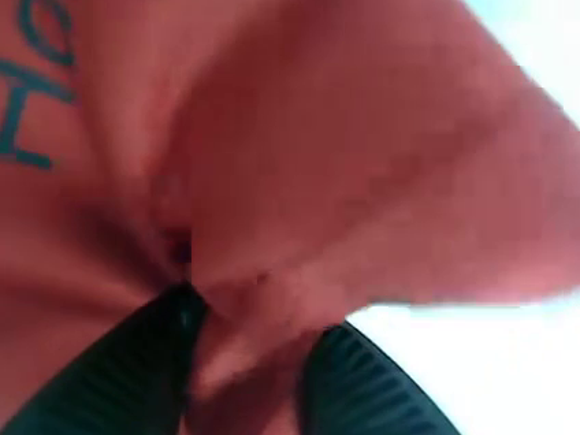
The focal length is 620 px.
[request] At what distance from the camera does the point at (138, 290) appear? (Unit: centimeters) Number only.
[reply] 13.9
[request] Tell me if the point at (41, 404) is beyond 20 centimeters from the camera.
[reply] no
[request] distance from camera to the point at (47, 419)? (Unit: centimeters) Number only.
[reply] 8.9
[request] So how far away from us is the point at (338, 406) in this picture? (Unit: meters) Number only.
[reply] 0.098
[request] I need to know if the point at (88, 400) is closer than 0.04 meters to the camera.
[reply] no
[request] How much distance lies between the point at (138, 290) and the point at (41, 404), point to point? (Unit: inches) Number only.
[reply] 1.9
